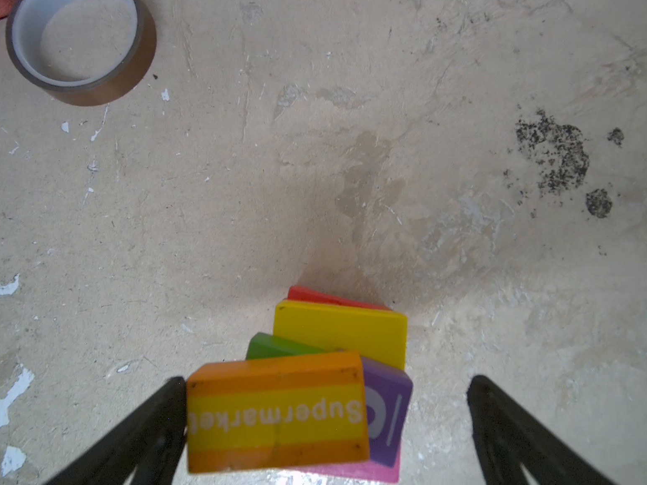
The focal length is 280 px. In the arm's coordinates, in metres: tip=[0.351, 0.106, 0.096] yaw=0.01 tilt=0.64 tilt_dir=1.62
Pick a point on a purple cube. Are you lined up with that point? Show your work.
Purple cube: pixel (386, 413)
Spot straight below the gripper: (324, 394)
Gap right in the picture ~ 0.023 m
Gap up in the picture ~ -0.009 m
Picture right, in the arm's axes = (cos(yaw), sin(yaw)) = (cos(0.01), sin(0.01)) = (1.000, 0.010)
Picture up, in the arm's axes = (-sin(yaw), cos(yaw)) = (-0.010, 1.000)
Move = gap right * picture right + gap up * picture up = 0.023 * (1.000, 0.010) + (-0.009) * (-0.010, 1.000) = (0.023, -0.009) m
Goal = tip + move = (0.351, 0.106) + (0.023, -0.009) = (0.374, 0.097) m
Length of the move = sqrt(0.023**2 + (-0.009)**2) = 0.025 m
Lined up (within 0.02 m)? 0.025 >= 0.02, so no
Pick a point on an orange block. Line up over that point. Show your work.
Orange block: pixel (274, 413)
Spot straight below the gripper: (324, 394)
Gap right in the picture ~ -0.014 m
Gap up in the picture ~ -0.001 m
Picture right, in the arm's axes = (cos(yaw), sin(yaw)) = (cos(0.01), sin(0.01)) = (1.000, 0.010)
Picture up, in the arm's axes = (-sin(yaw), cos(yaw)) = (-0.010, 1.000)
Move = gap right * picture right + gap up * picture up = -0.014 * (1.000, 0.010) + (-0.001) * (-0.010, 1.000) = (-0.014, -0.001) m
Goal = tip + move = (0.351, 0.106) + (-0.014, -0.001) = (0.337, 0.105) m
Length of the move = sqrt((-0.014)**2 + (-0.001)**2) = 0.014 m
Lined up before moving (within 0.02 m)? 0.014 < 0.02, so yes
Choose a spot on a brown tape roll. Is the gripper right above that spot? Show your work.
Brown tape roll: pixel (79, 41)
Spot straight below the gripper: (324, 394)
Gap right in the picture ~ -0.180 m
Gap up in the picture ~ 0.198 m
Picture right, in the arm's axes = (cos(yaw), sin(yaw)) = (cos(0.01), sin(0.01)) = (1.000, 0.010)
Picture up, in the arm's axes = (-sin(yaw), cos(yaw)) = (-0.010, 1.000)
Move = gap right * picture right + gap up * picture up = -0.180 * (1.000, 0.010) + 0.198 * (-0.010, 1.000) = (-0.182, 0.196) m
Goal = tip + move = (0.351, 0.106) + (-0.182, 0.196) = (0.169, 0.302) m
Length of the move = sqrt((-0.182)**2 + 0.196**2) = 0.267 m
Lined up (within 0.02 m)? 0.267 >= 0.02, so no
